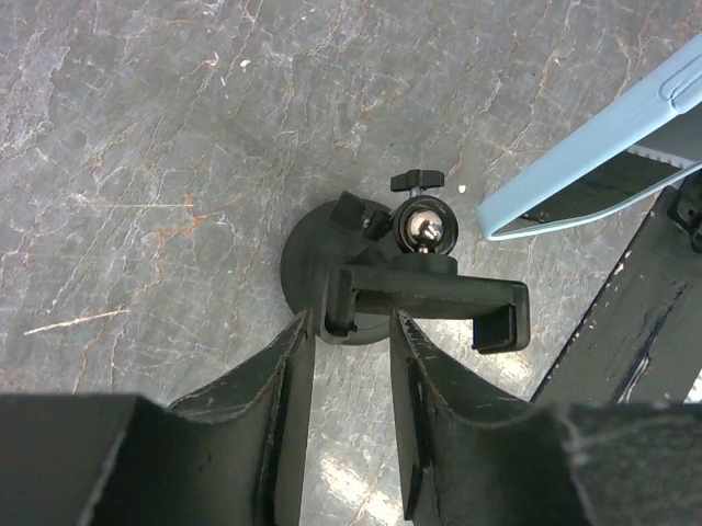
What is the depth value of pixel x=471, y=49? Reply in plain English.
Around 37.6 cm.
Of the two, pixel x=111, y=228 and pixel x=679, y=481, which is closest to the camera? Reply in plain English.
That's pixel x=679, y=481.
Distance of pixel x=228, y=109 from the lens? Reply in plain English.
The camera is 33.6 cm from pixel x=228, y=109.
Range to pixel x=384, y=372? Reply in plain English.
I'd estimate 33.3 cm.
